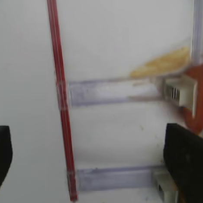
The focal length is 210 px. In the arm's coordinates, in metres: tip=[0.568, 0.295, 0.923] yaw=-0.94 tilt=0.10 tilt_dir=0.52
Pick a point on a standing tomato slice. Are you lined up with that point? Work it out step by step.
Standing tomato slice: pixel (201, 97)
Spot straight below the gripper: (85, 80)
Offset right in the picture ~ 0.121 m
Offset up in the picture ~ -0.008 m
Picture right, in the arm's axes = (cos(yaw), sin(yaw)) = (cos(-0.94), sin(-0.94)) = (0.590, -0.808)
Picture up, in the arm's axes = (-sin(yaw), cos(yaw)) = (0.808, 0.590)
Move = offset right * picture right + offset up * picture up = 0.121 * (0.590, -0.808) + (-0.008) * (0.808, 0.590) = (0.065, -0.102) m
New position = tip + move = (0.568, 0.295) + (0.065, -0.102) = (0.633, 0.193) m
Length of the move = sqrt(0.065**2 + (-0.102)**2) = 0.121 m
Lined up (within 0.02 m)? 0.121 >= 0.02, so no
